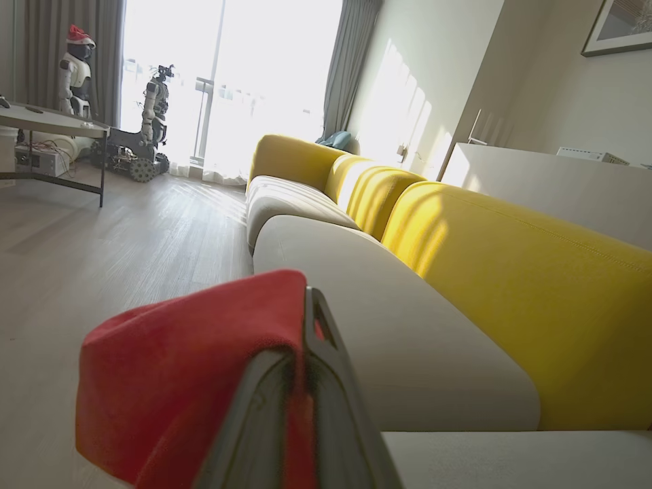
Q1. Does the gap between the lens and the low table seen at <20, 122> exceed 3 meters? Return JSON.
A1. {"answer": false}

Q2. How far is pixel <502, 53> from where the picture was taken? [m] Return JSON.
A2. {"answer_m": 1.94}

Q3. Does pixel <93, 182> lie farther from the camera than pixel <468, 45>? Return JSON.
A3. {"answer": true}

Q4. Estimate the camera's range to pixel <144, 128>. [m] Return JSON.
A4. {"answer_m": 2.86}

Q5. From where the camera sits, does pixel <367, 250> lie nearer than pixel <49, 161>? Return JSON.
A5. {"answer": true}

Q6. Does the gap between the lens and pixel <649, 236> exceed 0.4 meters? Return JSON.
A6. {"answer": true}

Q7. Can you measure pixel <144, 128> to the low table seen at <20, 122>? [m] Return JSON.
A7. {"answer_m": 1.41}

